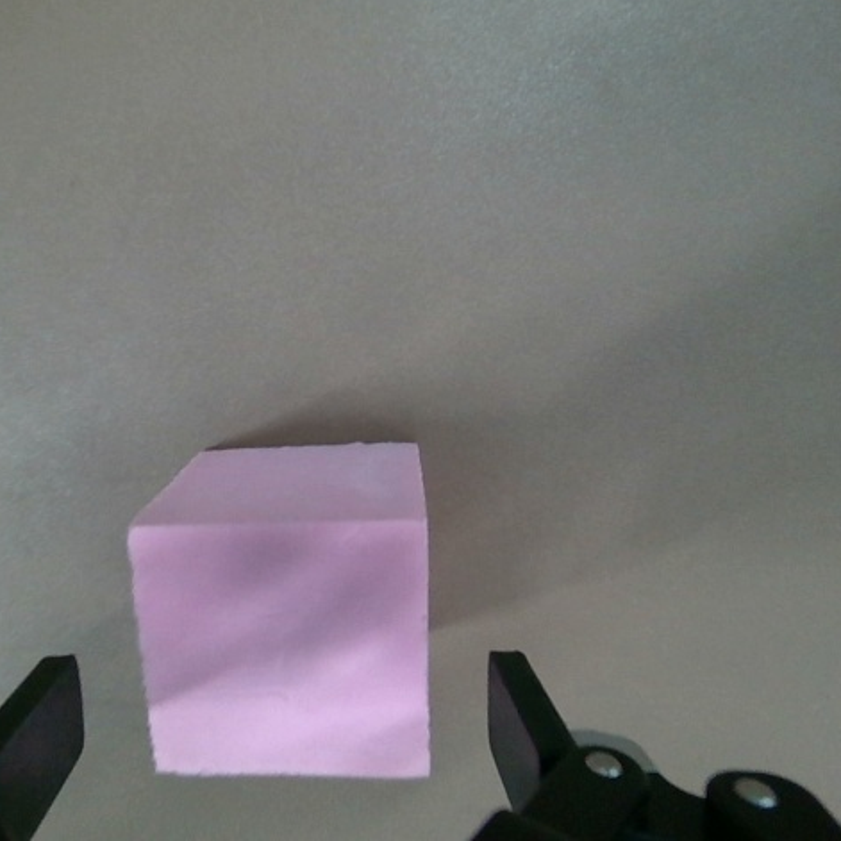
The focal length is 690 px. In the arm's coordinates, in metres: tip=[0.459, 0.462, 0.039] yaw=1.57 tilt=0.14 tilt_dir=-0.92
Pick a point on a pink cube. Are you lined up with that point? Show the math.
Pink cube: pixel (286, 609)
Where the gripper would land: (285, 666)
Offset right in the image ≈ 0.004 m
Offset up in the image ≈ 0.027 m
Image right, in the arm's axes = (cos(yaw), sin(yaw)) = (cos(1.57), sin(1.57)) = (0.001, 1.000)
Image up, in the arm's axes = (-sin(yaw), cos(yaw)) = (-1.000, 0.001)
Move = offset right × image right + offset up × image up = 0.004 × (0.001, 1.000) + 0.027 × (-1.000, 0.001) = (-0.027, 0.004) m
Target = tip + move = (0.459, 0.462) + (-0.027, 0.004) = (0.432, 0.466) m
Distance to move = √((-0.027)² + 0.004²) = 0.027 m
Lined up (within 0.02 m)? 0.027 ≥ 0.02, so no
